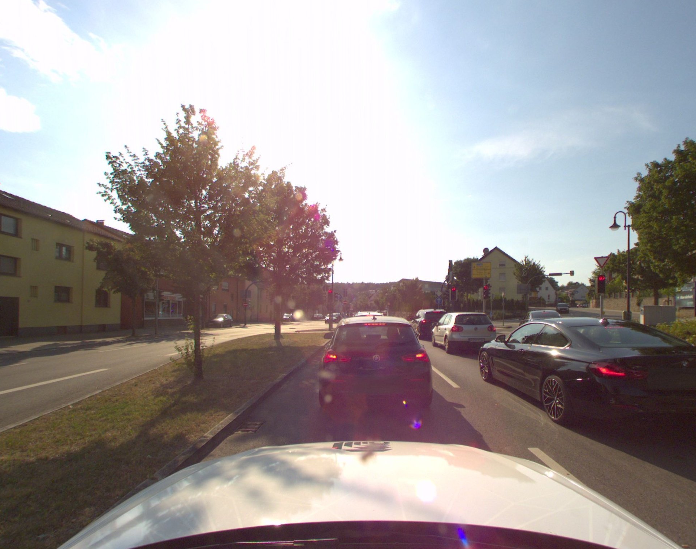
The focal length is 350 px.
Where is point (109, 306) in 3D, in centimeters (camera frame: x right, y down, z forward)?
(-1829, 255, 2736)

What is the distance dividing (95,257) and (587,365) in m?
25.3

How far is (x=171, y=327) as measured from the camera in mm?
34756

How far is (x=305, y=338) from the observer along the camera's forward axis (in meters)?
19.5

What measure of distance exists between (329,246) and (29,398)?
39.4 ft

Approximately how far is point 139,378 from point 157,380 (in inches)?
19.4

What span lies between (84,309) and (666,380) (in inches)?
1199

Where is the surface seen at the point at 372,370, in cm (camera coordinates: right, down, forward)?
(36, 135, 484)

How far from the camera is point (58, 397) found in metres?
6.26

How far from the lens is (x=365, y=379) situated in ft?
16.1

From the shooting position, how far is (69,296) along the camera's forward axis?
2390 centimetres

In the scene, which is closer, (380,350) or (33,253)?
(380,350)

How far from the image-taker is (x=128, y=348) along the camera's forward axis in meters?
15.7

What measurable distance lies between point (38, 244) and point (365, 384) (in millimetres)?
25384

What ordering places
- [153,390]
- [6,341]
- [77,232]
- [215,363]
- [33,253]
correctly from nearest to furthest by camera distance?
[153,390] < [215,363] < [6,341] < [33,253] < [77,232]

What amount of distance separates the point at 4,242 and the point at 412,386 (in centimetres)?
2459

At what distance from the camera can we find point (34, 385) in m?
7.51

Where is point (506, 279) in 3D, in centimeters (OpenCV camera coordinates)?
(3096, 107, 6724)

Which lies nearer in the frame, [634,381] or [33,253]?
[634,381]

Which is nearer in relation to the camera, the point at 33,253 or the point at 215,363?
the point at 215,363

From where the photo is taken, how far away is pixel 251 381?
22.1ft

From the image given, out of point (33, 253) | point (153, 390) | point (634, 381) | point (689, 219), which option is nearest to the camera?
point (634, 381)

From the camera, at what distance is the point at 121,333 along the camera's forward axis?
26.1 meters
